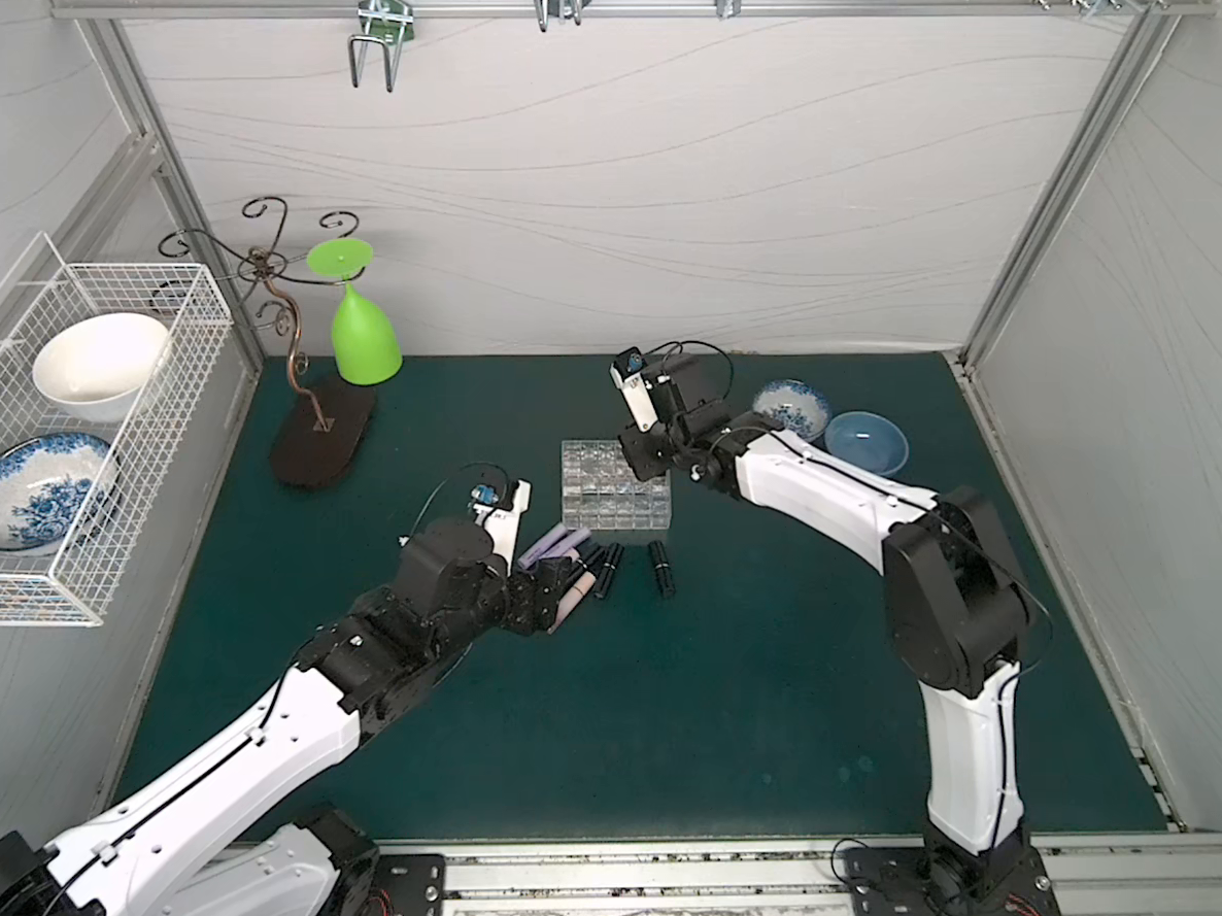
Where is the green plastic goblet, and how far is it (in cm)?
(367, 351), 94.4 cm
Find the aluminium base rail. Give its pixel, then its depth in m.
(498, 898), 0.757 m
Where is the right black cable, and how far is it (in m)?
(832, 855), 0.744 m
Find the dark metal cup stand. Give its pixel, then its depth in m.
(316, 446), 1.101 m
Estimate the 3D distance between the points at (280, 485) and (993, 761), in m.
0.916
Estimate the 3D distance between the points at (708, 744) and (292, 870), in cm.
44.9
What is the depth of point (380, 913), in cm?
73.3
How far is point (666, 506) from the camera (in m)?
1.020
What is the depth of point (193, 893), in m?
0.529
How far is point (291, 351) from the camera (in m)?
0.990
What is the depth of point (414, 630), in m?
0.586
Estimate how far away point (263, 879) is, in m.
0.572
